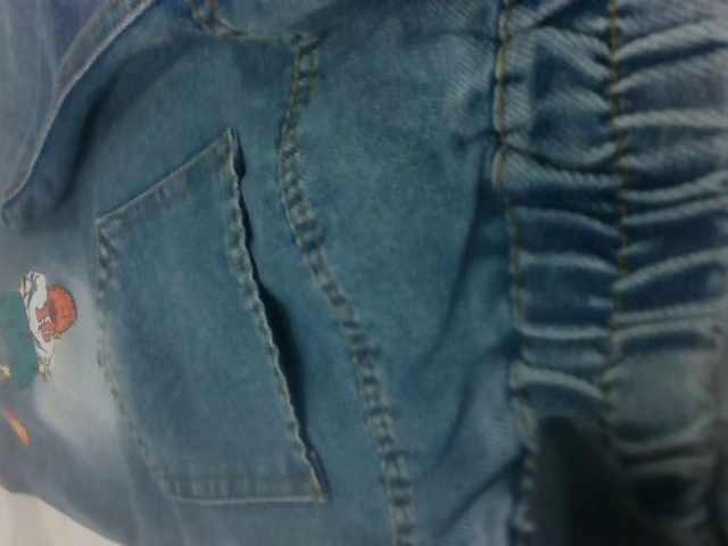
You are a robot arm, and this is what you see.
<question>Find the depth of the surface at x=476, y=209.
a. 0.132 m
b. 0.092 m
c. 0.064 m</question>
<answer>a. 0.132 m</answer>
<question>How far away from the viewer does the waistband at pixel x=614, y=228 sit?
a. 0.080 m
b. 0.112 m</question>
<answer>b. 0.112 m</answer>
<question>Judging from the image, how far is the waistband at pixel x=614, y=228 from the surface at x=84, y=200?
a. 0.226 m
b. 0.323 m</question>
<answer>a. 0.226 m</answer>
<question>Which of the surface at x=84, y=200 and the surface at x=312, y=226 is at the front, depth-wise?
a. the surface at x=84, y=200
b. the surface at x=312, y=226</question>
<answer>b. the surface at x=312, y=226</answer>
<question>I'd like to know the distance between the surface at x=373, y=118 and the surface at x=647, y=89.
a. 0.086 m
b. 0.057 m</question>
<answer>b. 0.057 m</answer>
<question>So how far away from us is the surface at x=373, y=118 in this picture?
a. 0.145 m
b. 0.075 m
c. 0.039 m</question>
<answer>a. 0.145 m</answer>
